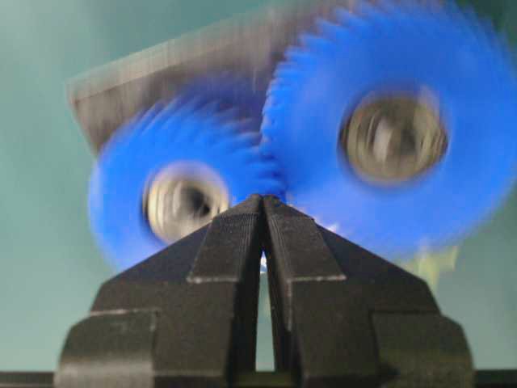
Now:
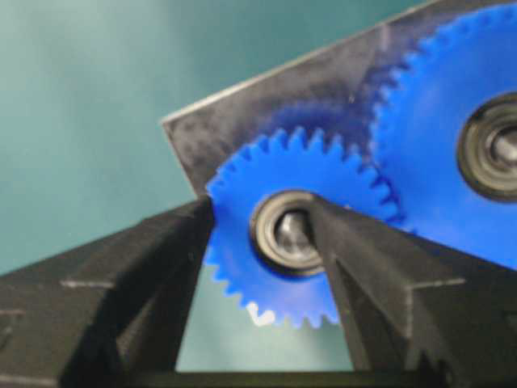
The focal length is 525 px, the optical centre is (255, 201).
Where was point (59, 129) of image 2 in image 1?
out of view
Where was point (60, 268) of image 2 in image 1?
on the gripper
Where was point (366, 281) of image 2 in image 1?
on the gripper
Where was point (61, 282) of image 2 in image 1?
on the gripper
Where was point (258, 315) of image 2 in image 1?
hidden
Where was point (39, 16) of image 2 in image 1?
out of view
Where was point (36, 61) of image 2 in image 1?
out of view
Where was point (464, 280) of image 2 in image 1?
on the gripper
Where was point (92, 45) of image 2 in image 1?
out of view
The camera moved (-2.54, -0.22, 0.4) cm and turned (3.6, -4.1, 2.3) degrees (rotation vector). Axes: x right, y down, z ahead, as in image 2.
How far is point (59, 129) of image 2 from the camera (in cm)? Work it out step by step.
In image 1: out of view, so can't triangulate
Depth by eye: about 23.0 cm
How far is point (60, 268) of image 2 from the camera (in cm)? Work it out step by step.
In image 1: it moves with the camera, so can't triangulate
Depth by eye: about 9.7 cm
